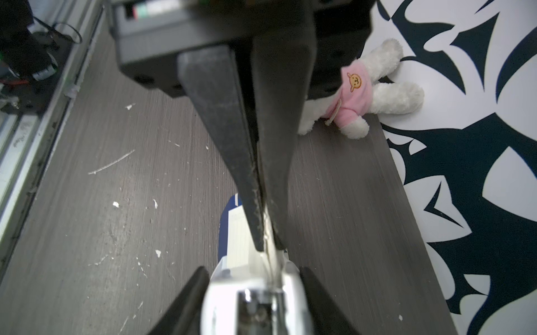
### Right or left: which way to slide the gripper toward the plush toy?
right

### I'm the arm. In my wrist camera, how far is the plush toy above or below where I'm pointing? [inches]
up 1.3

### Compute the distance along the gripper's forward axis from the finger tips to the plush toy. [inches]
14.6

